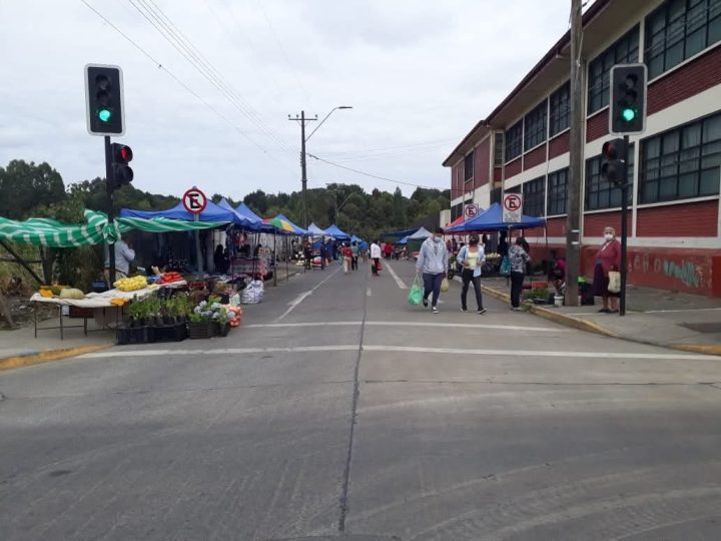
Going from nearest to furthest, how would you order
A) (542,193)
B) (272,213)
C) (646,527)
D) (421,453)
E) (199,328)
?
(646,527) < (421,453) < (199,328) < (542,193) < (272,213)

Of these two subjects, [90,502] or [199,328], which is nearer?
[90,502]

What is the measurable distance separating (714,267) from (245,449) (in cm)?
1191

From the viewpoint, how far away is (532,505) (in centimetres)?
373

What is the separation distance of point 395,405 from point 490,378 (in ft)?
5.36

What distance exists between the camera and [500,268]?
80.4 ft

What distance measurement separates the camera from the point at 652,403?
19.5 ft

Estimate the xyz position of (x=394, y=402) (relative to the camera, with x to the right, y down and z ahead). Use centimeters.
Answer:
(33, 130, 598)

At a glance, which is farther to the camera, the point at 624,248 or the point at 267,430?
the point at 624,248

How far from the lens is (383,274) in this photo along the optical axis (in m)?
30.5

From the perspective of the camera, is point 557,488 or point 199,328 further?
point 199,328

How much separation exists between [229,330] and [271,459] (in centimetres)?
670

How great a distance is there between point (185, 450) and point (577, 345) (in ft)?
21.8

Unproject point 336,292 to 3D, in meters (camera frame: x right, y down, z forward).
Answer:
(-0.76, 0.69, 19.42)

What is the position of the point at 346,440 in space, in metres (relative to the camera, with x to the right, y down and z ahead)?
(-0.11, 1.38, 4.91)

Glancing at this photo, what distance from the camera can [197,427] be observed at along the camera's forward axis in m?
5.37

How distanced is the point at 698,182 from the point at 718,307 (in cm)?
349

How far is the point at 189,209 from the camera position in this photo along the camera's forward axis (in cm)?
1568

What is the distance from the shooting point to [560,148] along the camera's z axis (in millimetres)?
24406

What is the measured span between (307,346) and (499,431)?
181 inches

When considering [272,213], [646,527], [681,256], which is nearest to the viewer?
[646,527]

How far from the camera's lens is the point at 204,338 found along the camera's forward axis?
1028cm

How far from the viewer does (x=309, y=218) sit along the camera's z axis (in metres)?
79.2
